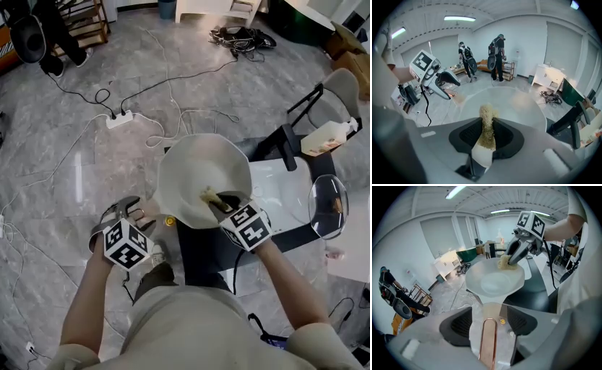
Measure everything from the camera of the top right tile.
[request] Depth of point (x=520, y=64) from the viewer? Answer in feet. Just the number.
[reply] 6.8
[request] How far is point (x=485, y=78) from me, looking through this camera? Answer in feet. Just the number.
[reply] 8.1
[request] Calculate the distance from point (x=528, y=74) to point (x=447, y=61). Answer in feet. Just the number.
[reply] 14.9
